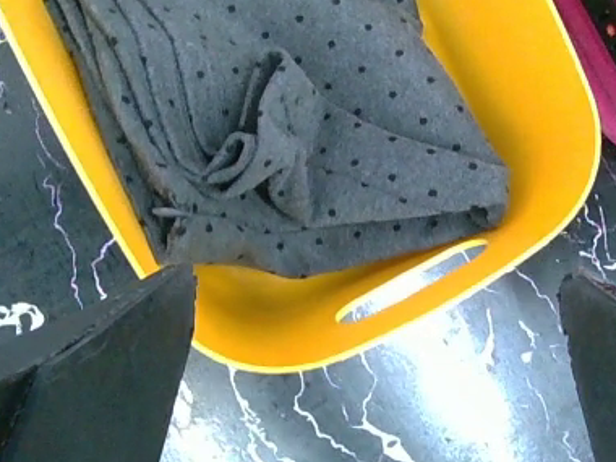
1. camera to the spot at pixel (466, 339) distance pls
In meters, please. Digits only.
0.379
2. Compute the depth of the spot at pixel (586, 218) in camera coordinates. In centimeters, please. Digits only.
39.0
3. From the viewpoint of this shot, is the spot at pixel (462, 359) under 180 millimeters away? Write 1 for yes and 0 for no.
0
